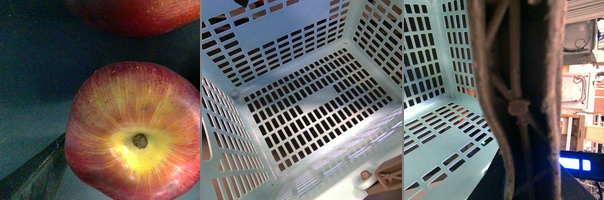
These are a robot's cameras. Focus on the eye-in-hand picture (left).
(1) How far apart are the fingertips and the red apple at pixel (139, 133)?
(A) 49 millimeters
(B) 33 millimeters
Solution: (B)
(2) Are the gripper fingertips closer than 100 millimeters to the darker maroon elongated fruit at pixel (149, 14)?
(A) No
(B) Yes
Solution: (B)
